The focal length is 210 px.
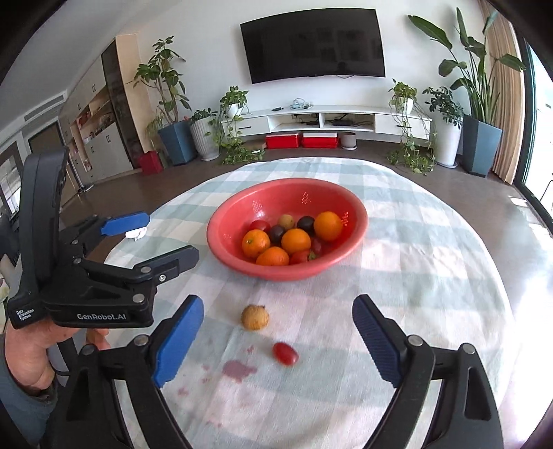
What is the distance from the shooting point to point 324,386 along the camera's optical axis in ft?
0.49

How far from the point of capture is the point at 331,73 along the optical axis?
4.938ft

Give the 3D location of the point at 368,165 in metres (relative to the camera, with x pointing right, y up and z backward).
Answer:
(0.221, 0.179, -0.458)

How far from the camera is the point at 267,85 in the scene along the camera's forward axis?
178.9 centimetres

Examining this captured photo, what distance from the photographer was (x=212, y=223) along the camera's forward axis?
0.26 m

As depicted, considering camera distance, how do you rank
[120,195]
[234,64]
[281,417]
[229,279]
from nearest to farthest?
1. [281,417]
2. [229,279]
3. [234,64]
4. [120,195]

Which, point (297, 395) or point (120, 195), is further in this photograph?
point (120, 195)

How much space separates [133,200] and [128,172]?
1.50 metres

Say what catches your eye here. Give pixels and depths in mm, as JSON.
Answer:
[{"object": "small red tomato", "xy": [285, 353], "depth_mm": 169}, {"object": "yellowish round fruit", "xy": [254, 317], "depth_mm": 193}, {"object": "checked cloth", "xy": [432, 262], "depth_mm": 224}, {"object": "red colander bowl", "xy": [221, 225], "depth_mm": 267}]

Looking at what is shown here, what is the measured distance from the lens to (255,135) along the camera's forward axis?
208.9 cm

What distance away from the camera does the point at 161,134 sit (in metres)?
2.09

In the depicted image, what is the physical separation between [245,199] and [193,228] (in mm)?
120

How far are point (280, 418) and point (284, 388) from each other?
0.097 ft

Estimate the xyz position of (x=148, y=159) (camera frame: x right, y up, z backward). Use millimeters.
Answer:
(-1679, 1046, -2249)

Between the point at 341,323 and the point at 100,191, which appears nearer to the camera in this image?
the point at 341,323

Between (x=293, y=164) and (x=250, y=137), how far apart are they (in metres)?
1.90

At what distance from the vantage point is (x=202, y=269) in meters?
0.28

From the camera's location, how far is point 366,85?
1512mm
